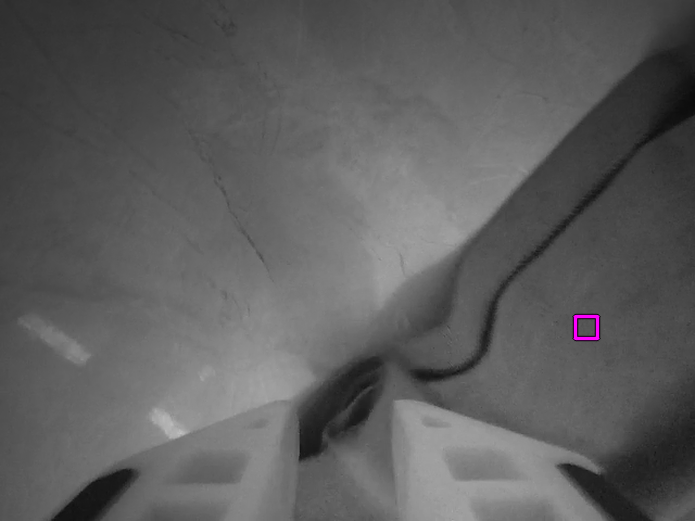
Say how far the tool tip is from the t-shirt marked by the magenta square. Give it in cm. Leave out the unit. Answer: 8.8
